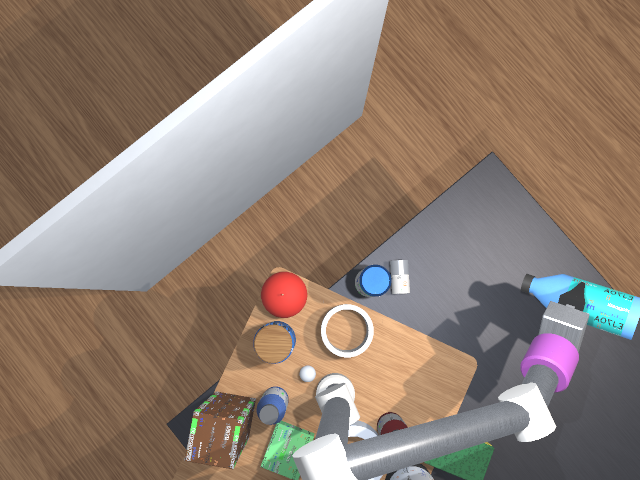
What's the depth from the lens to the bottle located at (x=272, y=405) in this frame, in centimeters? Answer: 95.2 centimeters
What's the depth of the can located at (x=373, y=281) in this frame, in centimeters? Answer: 97.4 centimeters
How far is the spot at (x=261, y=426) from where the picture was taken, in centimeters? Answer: 108.2 centimeters
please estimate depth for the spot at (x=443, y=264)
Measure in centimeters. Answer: 111.1 centimeters
